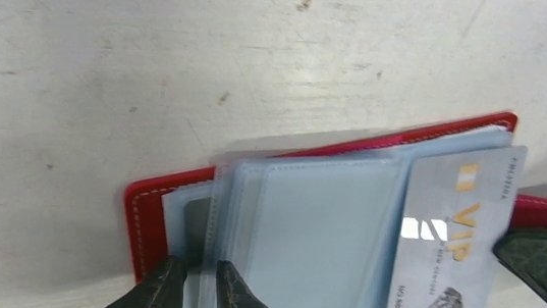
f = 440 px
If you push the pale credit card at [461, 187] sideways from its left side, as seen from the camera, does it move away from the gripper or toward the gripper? away from the gripper
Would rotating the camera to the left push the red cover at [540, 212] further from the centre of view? yes
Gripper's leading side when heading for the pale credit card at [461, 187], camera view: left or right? right
